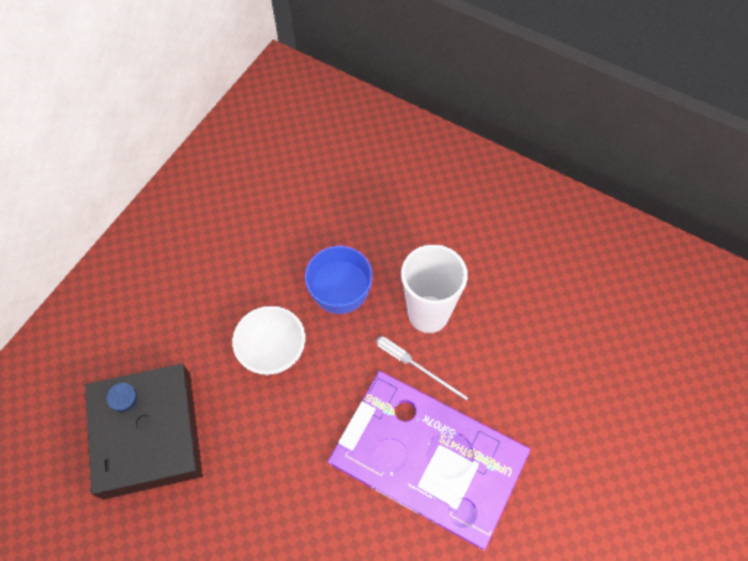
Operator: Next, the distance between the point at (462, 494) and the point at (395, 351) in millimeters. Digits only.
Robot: 184
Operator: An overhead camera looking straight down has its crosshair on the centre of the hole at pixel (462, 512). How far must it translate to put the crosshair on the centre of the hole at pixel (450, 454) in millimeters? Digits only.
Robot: 64
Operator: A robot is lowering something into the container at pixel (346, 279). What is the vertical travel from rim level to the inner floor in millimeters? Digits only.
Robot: 31
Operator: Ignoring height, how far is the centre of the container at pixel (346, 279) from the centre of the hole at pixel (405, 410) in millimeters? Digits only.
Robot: 183
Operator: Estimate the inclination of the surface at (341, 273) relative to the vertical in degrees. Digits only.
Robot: 90
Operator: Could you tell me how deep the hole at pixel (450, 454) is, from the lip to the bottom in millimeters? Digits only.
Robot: 9
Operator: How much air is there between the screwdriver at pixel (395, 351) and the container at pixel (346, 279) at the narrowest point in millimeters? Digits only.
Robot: 48
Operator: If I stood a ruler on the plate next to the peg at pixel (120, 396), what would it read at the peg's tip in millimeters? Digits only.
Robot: 10
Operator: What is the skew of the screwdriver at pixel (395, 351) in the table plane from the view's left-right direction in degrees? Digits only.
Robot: 36
